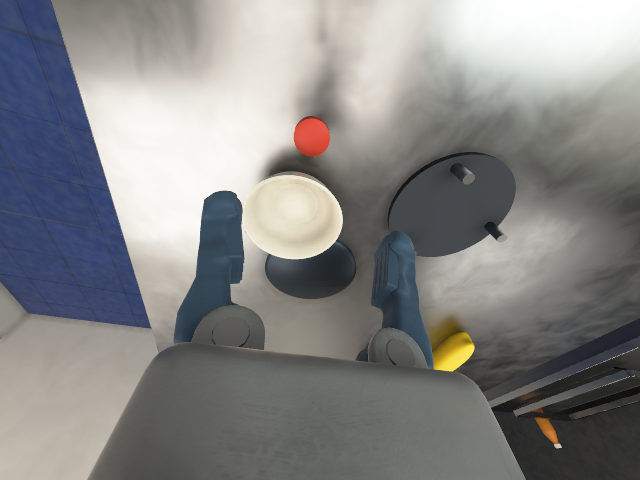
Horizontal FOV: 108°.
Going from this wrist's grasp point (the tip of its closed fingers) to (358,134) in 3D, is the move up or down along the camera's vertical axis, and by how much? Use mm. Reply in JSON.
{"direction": "up", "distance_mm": 102}

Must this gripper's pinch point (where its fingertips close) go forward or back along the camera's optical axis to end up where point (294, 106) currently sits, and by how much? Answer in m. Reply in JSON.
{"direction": "forward", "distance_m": 0.097}

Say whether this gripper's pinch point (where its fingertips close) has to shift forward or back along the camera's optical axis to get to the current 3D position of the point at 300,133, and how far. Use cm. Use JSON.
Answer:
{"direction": "forward", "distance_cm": 10.0}

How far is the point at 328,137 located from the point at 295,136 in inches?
1.28

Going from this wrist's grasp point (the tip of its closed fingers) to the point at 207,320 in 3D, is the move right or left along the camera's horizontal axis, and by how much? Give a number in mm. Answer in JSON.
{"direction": "left", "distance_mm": 27}

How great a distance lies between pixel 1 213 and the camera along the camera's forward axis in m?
1.273

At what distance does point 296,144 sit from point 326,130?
33 mm

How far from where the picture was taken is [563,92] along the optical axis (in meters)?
0.216

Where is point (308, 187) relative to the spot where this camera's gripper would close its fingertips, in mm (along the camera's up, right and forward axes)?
(54, -10, 142)

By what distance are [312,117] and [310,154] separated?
3.4 cm

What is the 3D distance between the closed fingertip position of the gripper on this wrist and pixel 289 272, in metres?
0.238

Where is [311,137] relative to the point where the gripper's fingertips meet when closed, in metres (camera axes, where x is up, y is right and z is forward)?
(0.094, -0.005, 0.102)

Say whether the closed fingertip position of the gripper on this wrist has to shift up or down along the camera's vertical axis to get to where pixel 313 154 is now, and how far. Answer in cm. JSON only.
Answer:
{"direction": "up", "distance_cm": 8.2}

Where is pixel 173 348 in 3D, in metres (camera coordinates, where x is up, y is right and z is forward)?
(-0.020, -0.027, 0.042)

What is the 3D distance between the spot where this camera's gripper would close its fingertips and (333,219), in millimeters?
148

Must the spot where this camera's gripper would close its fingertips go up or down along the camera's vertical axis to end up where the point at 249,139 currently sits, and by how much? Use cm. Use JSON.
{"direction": "up", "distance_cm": 9.8}

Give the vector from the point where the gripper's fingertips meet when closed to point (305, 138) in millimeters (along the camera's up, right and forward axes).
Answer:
(93, -11, 103)

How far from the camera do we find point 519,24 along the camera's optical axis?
0.610 feet

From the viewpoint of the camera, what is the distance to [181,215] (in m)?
0.297

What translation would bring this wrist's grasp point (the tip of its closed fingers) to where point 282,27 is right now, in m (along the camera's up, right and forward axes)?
(0.164, -0.027, 0.062)
